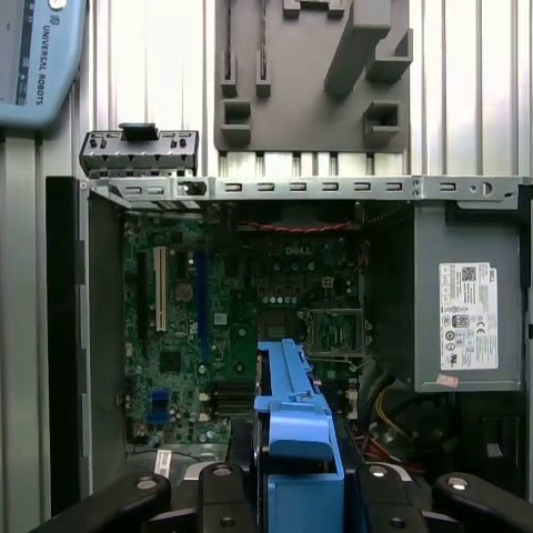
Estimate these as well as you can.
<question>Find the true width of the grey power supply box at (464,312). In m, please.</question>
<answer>Looks like 0.127 meters.</answer>
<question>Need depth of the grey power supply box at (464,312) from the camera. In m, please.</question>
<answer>Around 0.317 meters.</answer>
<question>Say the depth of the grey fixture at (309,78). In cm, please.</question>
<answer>Roughly 46.4 centimeters.</answer>
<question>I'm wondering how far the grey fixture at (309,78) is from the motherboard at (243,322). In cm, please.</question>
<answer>It comes to 26.7 centimeters.</answer>
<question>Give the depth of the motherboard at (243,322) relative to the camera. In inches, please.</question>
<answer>I'd estimate 17.9 inches.</answer>
